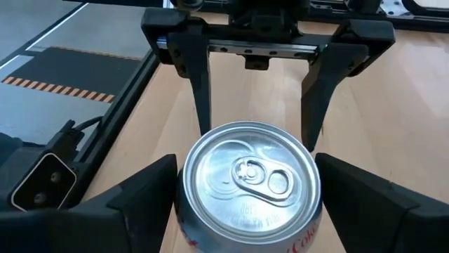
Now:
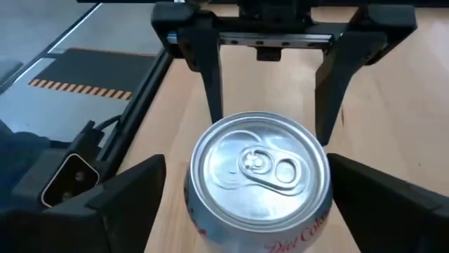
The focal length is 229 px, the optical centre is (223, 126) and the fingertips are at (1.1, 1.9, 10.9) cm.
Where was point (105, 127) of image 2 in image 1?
[85, 127]
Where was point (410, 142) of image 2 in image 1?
[383, 151]
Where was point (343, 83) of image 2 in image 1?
[328, 93]
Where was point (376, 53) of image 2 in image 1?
[358, 65]
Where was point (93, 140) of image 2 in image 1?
[72, 140]
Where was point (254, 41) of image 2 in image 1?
[243, 49]
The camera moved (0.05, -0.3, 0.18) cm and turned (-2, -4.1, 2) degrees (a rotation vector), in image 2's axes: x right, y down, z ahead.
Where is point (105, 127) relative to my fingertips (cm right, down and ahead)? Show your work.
In image 1: (85, 127)
Lens distortion: small
Without the rotation = (85, 127) rotated by (2, 4.1, -2) degrees = (106, 123)
Parallax in y = 123 - 127 = -4 px, too small to triangulate
Estimated depth ≈ 23.7 cm
Right of the camera = (x - centre x) × depth / focal length = (105 - 223) × 23.7 / 229 = -12.2 cm
Down from the camera = (y - centre y) × depth / focal length = (127 - 126) × 23.7 / 229 = 0.1 cm
From the fingertips = (right, down, depth) - fingertips = (-12.2, 0.1, 23.7) - (1.1, 1.9, 10.9) = (-13.3, -1.8, 12.8) cm
Between the fingers? no
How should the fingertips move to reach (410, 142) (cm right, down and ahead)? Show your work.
In image 1: (383, 151)
Lens distortion: small
Without the rotation = (383, 151) rotated by (2, 4.1, -2) degrees = (409, 138)
Parallax in y = 138 - 142 = -4 px, too small to triangulate
Estimated depth ≈ 23.1 cm
Right of the camera ≈ 19.1 cm
Down from the camera ≈ 1.6 cm
From the fingertips = (right, down, depth) - fingertips = (19.1, 1.6, 23.1) - (1.1, 1.9, 10.9) = (18.0, -0.3, 12.2) cm
Between the fingers? no
